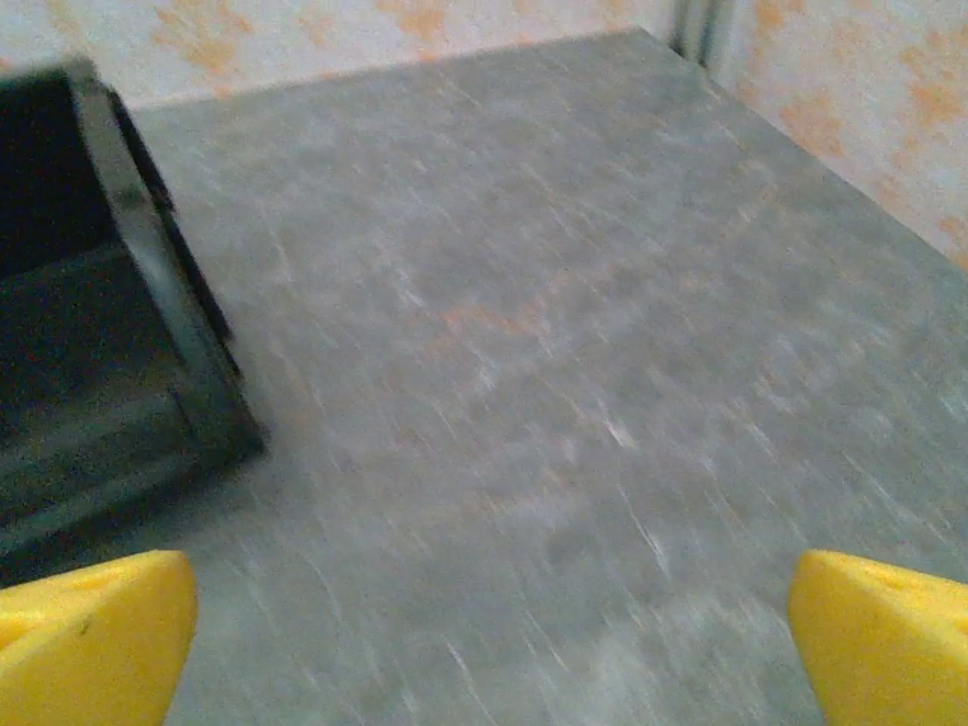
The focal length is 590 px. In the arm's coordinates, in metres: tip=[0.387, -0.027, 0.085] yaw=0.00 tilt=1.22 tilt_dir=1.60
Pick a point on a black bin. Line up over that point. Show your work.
Black bin: pixel (91, 380)
Spot straight below the gripper: (512, 699)
Gap right in the image ≈ -0.154 m
Gap up in the image ≈ 0.106 m
Image right, in the arm's axes = (cos(yaw), sin(yaw)) = (cos(0.00), sin(0.00)) = (1.000, 0.000)
Image up, in the arm's axes = (-sin(yaw), cos(yaw)) = (0.000, 1.000)
Move = gap right × image right + gap up × image up = -0.154 × (1.000, 0.000) + 0.106 × (0.000, 1.000) = (-0.154, 0.106) m
Target = tip + move = (0.387, -0.027) + (-0.154, 0.106) = (0.233, 0.079) m
Length of the move = √((-0.154)² + 0.106²) = 0.187 m
Lined up to begin with (within 0.02 m)? 0.187 ≥ 0.02, so no
